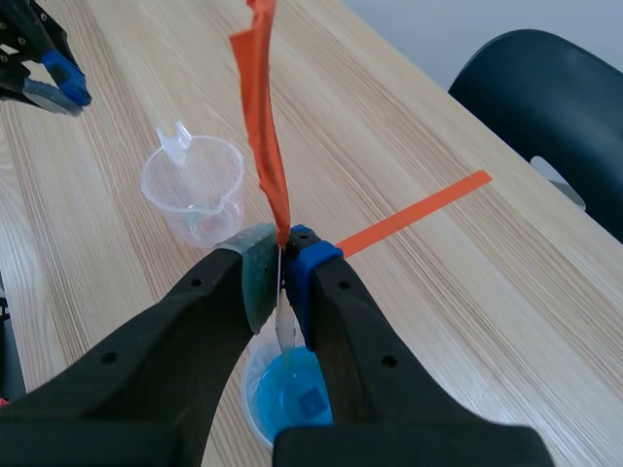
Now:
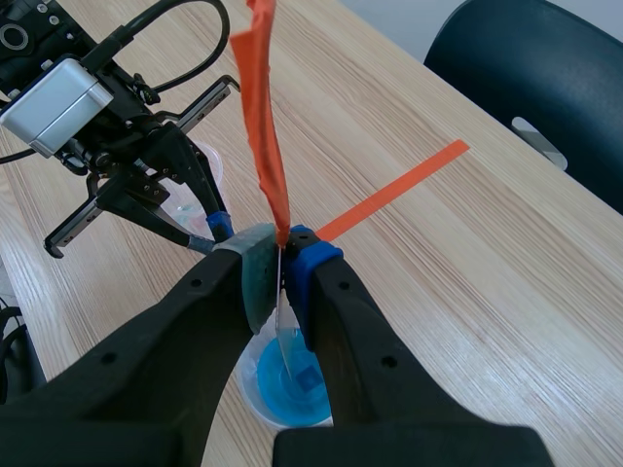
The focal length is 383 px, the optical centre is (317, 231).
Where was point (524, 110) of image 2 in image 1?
[544, 149]
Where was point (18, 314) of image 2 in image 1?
[5, 305]
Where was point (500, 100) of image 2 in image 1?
[523, 138]
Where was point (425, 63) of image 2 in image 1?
[450, 92]
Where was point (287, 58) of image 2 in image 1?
[314, 73]
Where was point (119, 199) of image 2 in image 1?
moved
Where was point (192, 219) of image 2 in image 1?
[202, 220]
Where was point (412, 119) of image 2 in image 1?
[435, 145]
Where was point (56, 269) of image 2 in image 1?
[51, 257]
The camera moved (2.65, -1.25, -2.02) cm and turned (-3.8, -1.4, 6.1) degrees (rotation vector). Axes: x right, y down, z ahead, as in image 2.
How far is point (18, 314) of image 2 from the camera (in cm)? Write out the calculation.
Match in image 1: (5, 305)
Lens distortion: too large to triangulate
Depth by eye ≈ 42.0 cm
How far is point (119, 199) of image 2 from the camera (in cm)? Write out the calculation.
Match in image 1: it moved, so can't triangulate
Depth by eye ≈ 26.0 cm
